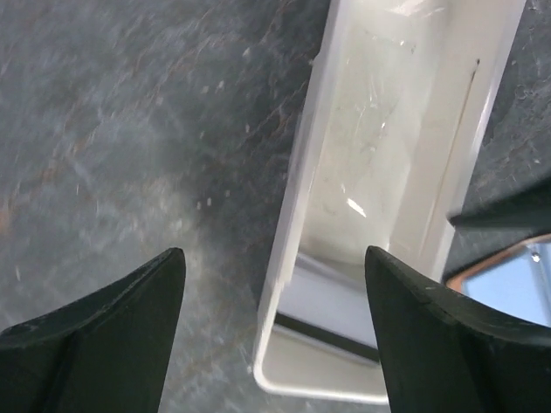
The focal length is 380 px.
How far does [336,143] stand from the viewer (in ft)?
0.85

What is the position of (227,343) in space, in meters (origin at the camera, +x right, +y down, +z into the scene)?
(-0.035, 0.102, 0.279)

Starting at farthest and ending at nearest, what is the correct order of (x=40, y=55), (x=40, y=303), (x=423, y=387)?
1. (x=40, y=303)
2. (x=40, y=55)
3. (x=423, y=387)

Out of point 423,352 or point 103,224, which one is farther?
point 103,224

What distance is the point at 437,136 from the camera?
25.2 cm

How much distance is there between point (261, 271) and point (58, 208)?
0.14 meters

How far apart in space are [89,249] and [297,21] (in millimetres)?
204

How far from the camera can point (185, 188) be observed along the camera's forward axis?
0.25 m

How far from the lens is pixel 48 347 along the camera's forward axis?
6.1 cm

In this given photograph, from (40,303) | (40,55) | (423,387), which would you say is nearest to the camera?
(423,387)

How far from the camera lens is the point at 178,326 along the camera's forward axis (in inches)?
10.72

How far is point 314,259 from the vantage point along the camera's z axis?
25.5cm

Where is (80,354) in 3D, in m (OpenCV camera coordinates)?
(-0.036, 0.028, 0.070)

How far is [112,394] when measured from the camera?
8.3cm

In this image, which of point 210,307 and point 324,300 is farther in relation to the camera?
point 210,307

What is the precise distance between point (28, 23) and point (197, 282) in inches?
7.58

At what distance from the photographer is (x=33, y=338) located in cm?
6.6

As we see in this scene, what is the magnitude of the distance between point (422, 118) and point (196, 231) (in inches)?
6.94

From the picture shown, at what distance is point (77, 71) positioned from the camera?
0.765ft

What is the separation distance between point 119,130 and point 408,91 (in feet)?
0.64

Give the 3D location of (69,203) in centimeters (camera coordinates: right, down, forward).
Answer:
(-13.5, -0.2, 24.7)

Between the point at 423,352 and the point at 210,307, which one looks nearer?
the point at 423,352

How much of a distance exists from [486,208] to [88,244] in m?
0.24
